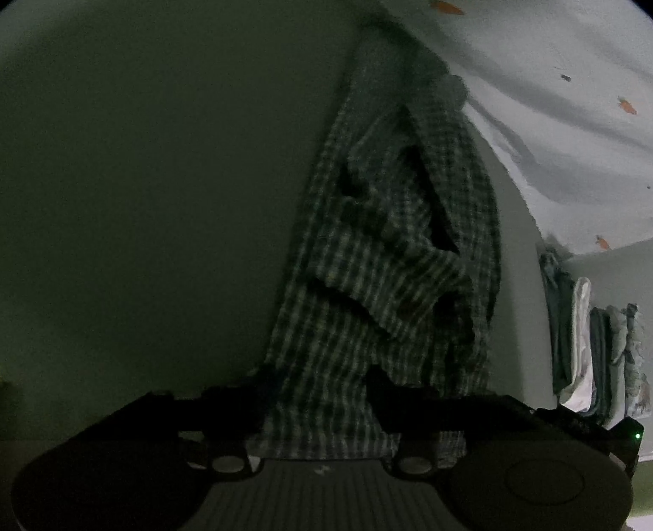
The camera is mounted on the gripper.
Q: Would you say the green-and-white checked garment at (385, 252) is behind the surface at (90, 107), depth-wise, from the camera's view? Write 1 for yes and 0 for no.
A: 1
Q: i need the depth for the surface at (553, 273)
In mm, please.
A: 689 mm.
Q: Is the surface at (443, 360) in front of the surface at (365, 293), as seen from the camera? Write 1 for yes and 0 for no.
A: 0
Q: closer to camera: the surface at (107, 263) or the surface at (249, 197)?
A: The surface at (107, 263).
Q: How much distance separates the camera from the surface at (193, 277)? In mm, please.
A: 157 mm.
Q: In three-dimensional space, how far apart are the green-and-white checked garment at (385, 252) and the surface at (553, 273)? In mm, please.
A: 734 mm.
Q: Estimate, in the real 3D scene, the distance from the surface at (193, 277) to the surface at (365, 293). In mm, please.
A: 103 mm.
